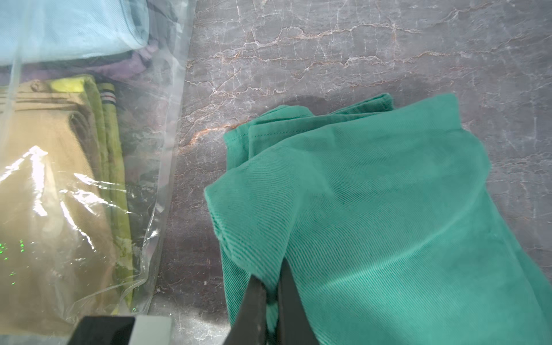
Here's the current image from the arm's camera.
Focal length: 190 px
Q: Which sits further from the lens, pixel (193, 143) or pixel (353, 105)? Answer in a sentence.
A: Pixel (193, 143) is the farther one.
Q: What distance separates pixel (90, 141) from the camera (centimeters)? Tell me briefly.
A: Estimated at 21.3 cm.
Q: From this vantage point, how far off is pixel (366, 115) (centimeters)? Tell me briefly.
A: Around 20.9 cm.
